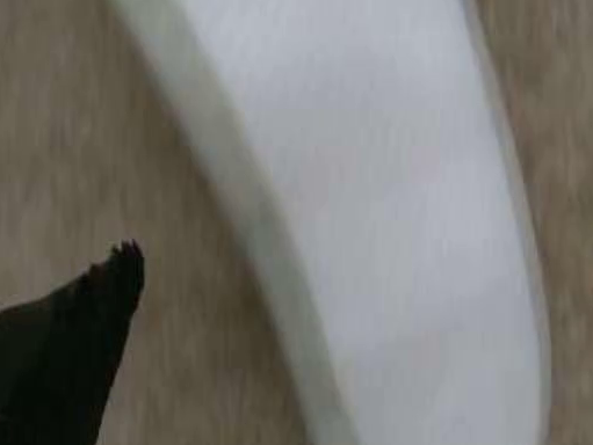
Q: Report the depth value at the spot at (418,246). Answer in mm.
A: 154 mm
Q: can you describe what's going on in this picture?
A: it's a blurry close-up of a long, curved white object with a pale greenish-grey edge, lying on a brownish surface. a dark, pointed shape with a jagged tip, probably part of the gripper, pokes in from the lower left.
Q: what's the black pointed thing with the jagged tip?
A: probably a gripper finger
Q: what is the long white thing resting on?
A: a brownish, carpet-like surface
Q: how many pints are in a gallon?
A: there are 8 pints in a gallon.
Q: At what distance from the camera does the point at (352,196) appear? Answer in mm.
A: 150 mm
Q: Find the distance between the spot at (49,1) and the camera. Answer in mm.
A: 157 mm
